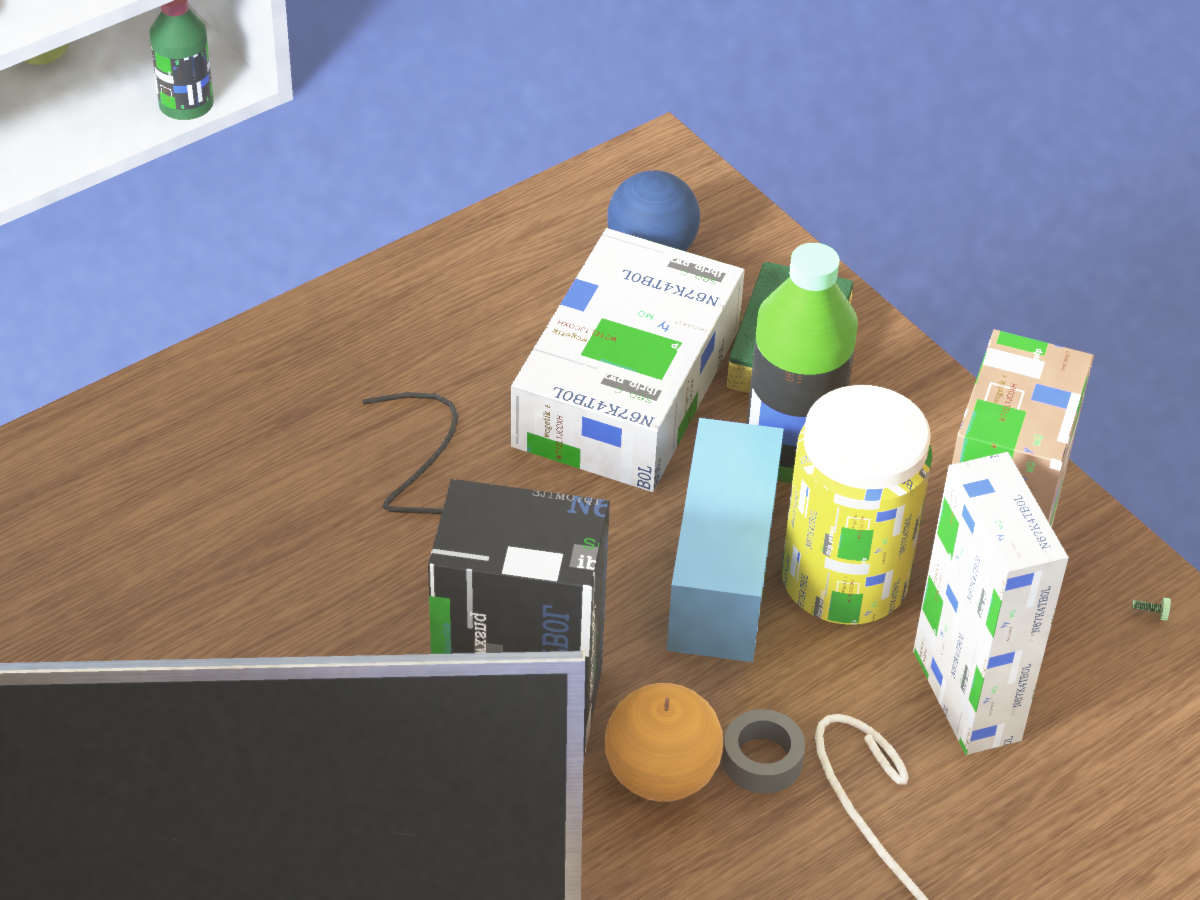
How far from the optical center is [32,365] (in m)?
2.592

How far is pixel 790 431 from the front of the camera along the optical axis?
165.9 centimetres

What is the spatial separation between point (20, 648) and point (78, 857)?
0.242 metres

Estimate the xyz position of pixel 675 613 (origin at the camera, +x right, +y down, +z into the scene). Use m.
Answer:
(0.047, 0.101, 1.569)

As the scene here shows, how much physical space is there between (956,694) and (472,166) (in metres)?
1.404

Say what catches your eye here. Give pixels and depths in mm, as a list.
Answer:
- box (988, 601): 1458 mm

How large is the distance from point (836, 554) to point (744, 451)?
104 millimetres

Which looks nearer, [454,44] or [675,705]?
[675,705]

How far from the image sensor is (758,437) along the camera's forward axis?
1.634 m

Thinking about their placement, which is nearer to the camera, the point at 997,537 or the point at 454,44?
the point at 997,537

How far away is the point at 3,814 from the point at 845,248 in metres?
1.562

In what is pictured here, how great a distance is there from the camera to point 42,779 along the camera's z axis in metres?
1.343

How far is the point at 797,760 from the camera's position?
152.0 centimetres

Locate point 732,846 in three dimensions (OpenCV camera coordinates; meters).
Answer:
(0.078, 0.234, 1.500)

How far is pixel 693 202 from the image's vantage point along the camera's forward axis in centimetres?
180.4

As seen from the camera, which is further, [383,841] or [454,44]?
[454,44]

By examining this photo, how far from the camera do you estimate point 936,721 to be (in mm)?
1566

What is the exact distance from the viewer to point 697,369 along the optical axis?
1.701 metres
